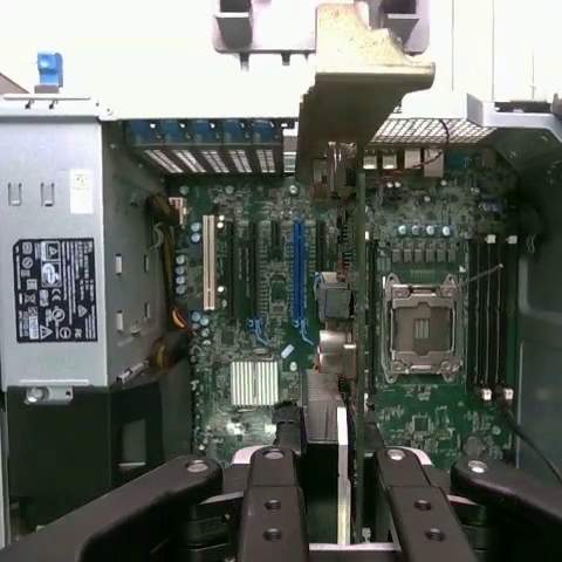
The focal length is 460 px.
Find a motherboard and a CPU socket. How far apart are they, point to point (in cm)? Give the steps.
Motherboard: at (265, 262), depth: about 42.9 cm
CPU socket: at (420, 344), depth: about 43.3 cm
Gap across the image: about 16.5 cm
Depth gap = 43.3 - 42.9 = 0.4 cm
Total distance = sqrt(gap across the image^2 + depth gap^2) = sqrt(16.5^2 + 0.4^2) = 16.5 cm
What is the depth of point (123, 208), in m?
0.318
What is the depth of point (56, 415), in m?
0.286
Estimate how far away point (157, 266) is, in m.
0.400
